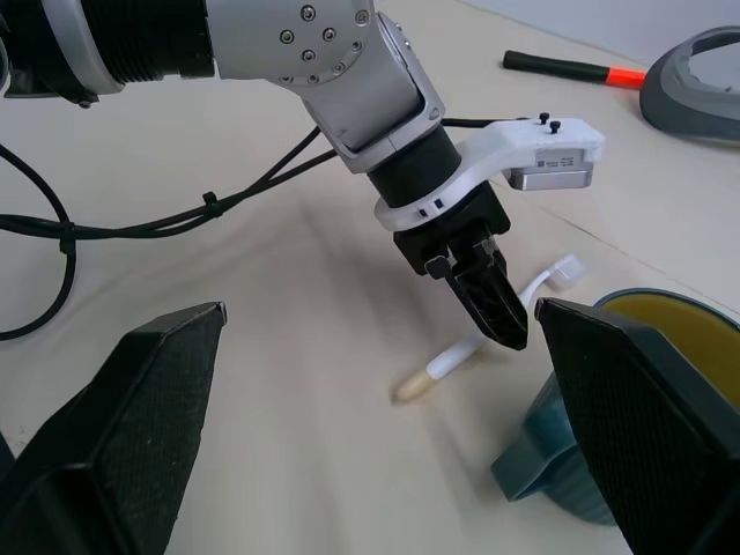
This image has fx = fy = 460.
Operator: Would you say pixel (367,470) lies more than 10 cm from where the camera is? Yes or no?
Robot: yes
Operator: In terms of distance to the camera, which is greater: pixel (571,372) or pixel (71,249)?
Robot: pixel (71,249)
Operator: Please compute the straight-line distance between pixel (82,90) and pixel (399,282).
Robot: 21.4 cm
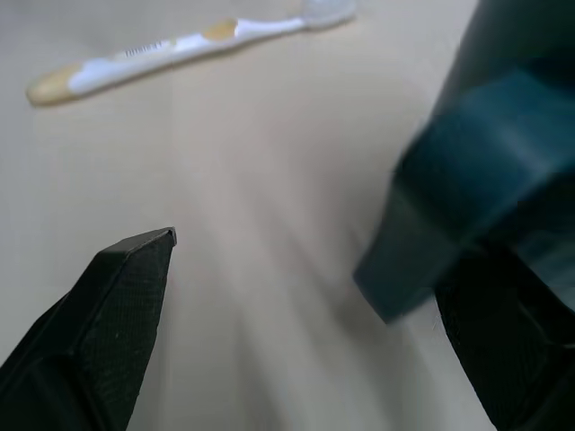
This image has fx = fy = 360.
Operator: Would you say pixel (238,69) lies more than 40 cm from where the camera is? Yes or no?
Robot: no
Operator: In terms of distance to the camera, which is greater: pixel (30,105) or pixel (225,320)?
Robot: pixel (30,105)
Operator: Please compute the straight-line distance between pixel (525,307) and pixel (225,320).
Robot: 8.4 cm
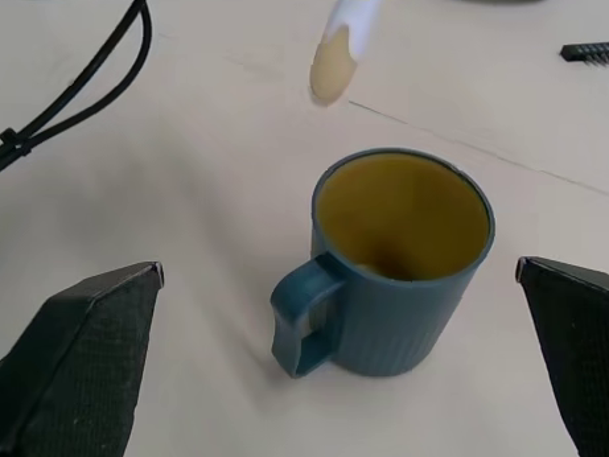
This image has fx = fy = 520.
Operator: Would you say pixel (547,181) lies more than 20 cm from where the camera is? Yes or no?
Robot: yes
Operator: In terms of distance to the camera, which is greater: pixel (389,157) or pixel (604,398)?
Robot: pixel (389,157)
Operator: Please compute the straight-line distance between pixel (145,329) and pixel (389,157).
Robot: 17.3 cm
